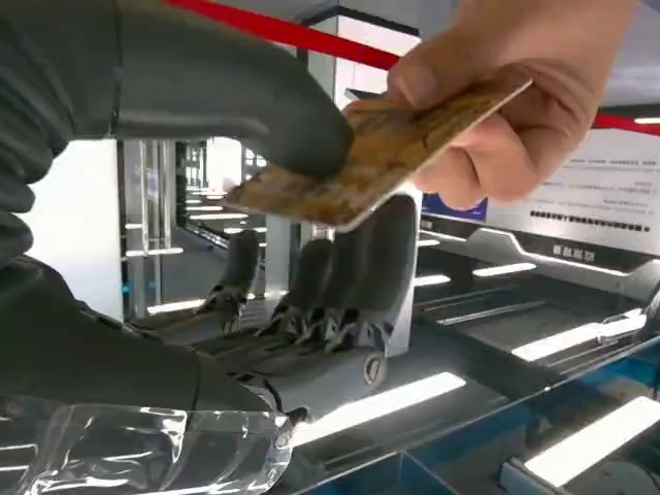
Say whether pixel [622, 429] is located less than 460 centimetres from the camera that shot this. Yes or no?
Yes.
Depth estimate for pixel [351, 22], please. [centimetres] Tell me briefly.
Along the camera's viewing axis, pixel [351, 22] is 309.8 centimetres out.
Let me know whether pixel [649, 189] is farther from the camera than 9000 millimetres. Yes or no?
No.
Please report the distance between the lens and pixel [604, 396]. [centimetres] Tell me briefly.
The camera is separated from pixel [604, 396] by 347.7 centimetres.
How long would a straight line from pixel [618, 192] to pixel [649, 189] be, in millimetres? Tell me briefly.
Pixel [649, 189] lies at a distance from pixel [618, 192] of about 354 millimetres.
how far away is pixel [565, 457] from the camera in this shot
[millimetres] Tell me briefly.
From the viewpoint of this photo, pixel [565, 457] is 2367 millimetres away.
